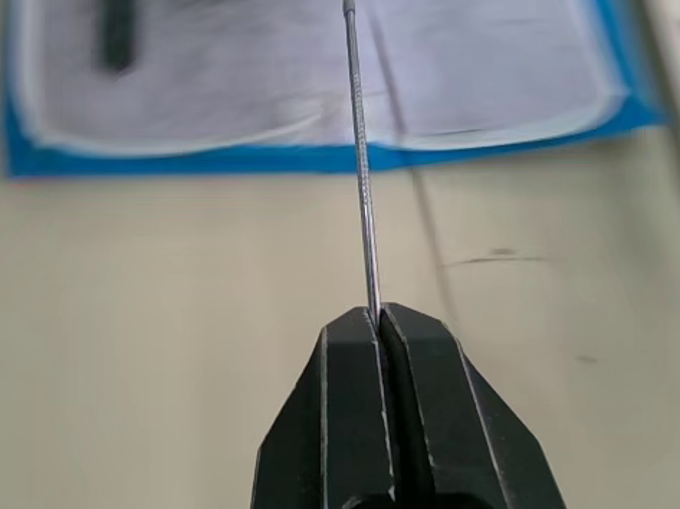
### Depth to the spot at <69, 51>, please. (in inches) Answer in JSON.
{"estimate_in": 6.4}

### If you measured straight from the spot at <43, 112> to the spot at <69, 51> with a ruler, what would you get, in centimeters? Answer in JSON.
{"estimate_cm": 2.1}

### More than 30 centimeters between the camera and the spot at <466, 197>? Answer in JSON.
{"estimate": false}

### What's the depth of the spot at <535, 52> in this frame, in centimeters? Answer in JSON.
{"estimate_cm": 19.6}

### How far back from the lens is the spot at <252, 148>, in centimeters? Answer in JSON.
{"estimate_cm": 16.3}

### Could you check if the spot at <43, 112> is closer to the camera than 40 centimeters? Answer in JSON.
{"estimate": true}

